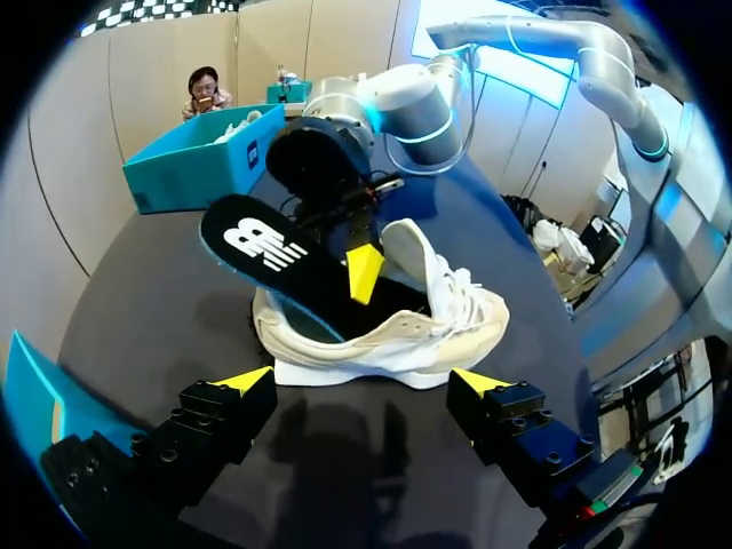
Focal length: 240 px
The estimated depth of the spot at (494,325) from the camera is 0.238 m.
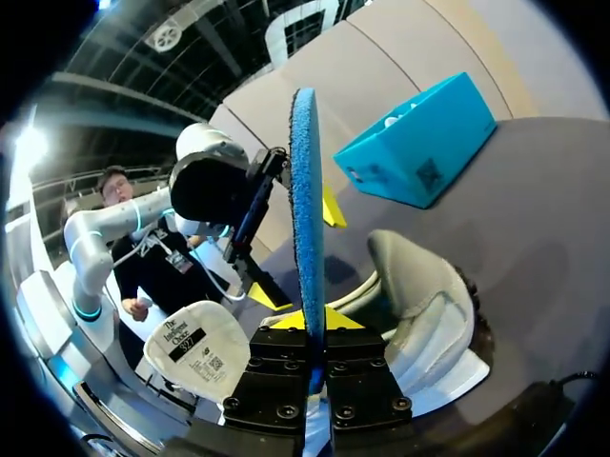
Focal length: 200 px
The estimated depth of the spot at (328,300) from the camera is 0.311 m.
